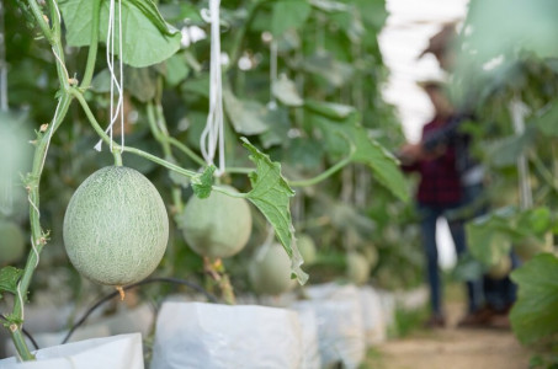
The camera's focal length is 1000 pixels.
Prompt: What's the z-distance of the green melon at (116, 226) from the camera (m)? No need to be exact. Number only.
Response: 1.4

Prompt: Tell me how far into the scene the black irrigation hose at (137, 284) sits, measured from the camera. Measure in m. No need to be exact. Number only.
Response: 1.6

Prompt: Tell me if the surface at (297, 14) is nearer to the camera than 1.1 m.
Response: no

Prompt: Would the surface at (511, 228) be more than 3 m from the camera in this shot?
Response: no

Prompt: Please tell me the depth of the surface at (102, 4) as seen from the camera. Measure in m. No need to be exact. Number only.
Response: 1.5

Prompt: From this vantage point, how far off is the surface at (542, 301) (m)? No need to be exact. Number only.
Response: 1.8

